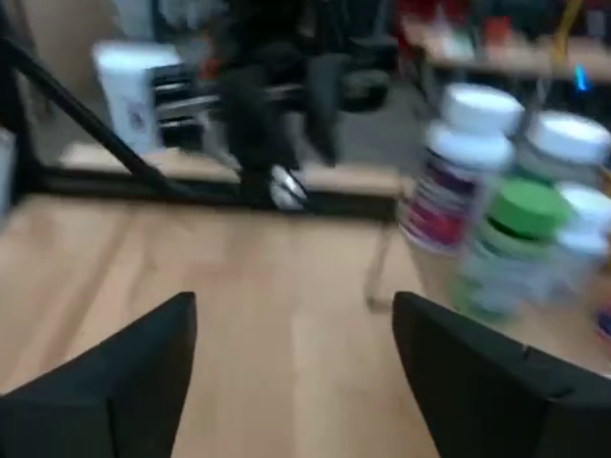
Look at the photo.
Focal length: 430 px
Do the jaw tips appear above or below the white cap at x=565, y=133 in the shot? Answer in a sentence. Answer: The jaw tips appear below the white cap at x=565, y=133 in the shot.
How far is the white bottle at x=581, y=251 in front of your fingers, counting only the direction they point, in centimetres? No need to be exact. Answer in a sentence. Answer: The forward distance from the fingertips along the gripper's axis to the white bottle at x=581, y=251 is 18 centimetres.
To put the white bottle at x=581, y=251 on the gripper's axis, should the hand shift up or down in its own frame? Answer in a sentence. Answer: To aim directly at the white bottle at x=581, y=251, the end effector must shift, in its own frame, down.
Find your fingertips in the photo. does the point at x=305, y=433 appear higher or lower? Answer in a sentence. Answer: The point at x=305, y=433 is lower in the photo.
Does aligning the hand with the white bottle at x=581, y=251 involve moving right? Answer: Yep.
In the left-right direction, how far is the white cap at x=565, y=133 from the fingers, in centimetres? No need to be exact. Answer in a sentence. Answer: To line the gripper up with the white cap at x=565, y=133, it needs to move 22 centimetres to the right.
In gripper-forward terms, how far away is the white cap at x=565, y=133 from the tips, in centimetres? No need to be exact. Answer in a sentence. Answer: The approach-axis offset between the TCP and the white cap at x=565, y=133 is 23 centimetres.
